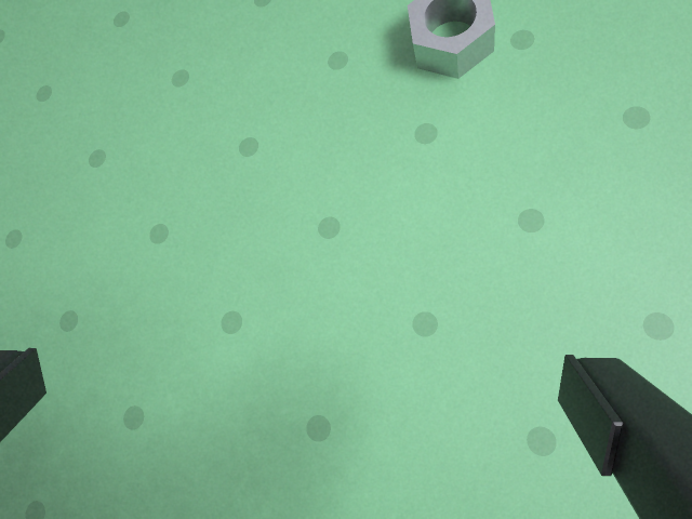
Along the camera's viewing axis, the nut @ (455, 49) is 21 cm out.
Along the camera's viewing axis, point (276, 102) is 24 cm out.
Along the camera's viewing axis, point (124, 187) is 25 cm out.
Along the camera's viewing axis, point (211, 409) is 21 cm out.
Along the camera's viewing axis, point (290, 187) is 23 cm out.
